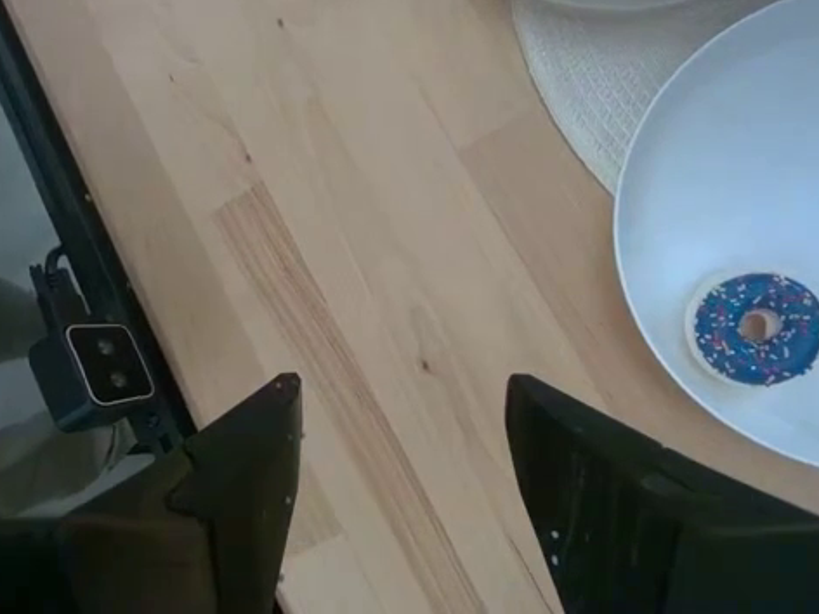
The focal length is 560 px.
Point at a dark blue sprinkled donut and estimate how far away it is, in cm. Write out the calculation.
Position in the image: (762, 363)
Edges: (750, 384), (766, 275)
Size in pixels = √((766 - 750)² + (384 - 275)²) = 110 px
Real size ≈ 4.5 cm
Depth = focal length × real size / size in pixels = 560 × 4.5 / 110 = 22.9 cm
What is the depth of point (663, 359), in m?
0.231
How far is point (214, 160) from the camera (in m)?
0.312
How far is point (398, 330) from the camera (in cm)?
28.1
